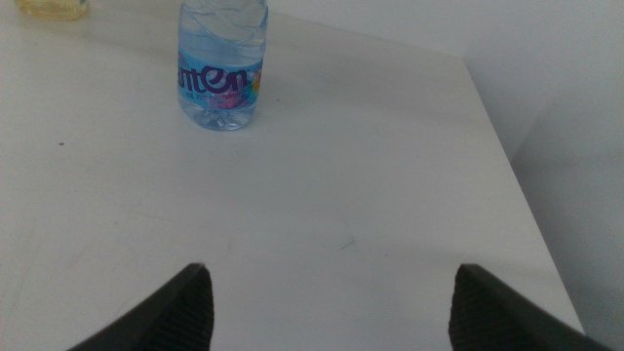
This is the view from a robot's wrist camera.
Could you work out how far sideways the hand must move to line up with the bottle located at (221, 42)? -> 7.4cm left, approximately.
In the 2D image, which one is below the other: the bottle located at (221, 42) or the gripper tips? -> The gripper tips appear below the bottle located at (221, 42) in the 2D image.
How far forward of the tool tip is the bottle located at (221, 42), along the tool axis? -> About 23.8cm, forward only.
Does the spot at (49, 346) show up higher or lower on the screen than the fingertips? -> In the picture, the spot at (49, 346) appears lower than the fingertips.
